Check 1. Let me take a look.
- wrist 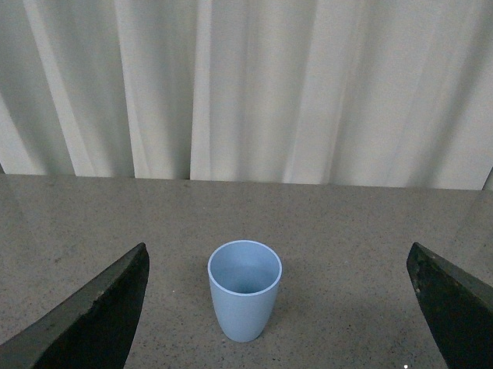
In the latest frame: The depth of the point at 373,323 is 14.8 in.
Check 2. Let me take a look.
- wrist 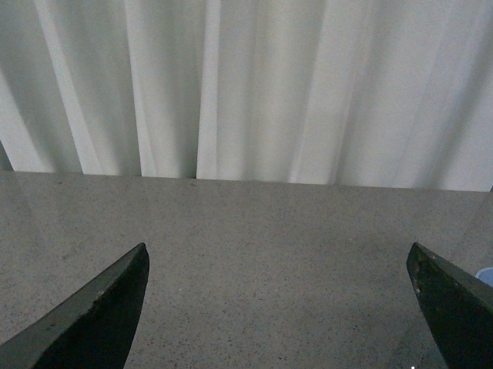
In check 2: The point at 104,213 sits 22.2 in from the camera.
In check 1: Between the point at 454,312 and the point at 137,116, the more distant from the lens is the point at 137,116.
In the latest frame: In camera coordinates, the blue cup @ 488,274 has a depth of 13.6 in.
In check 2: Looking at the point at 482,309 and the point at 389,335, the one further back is the point at 389,335.
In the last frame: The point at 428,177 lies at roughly 26.5 in from the camera.
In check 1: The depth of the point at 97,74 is 22.8 in.
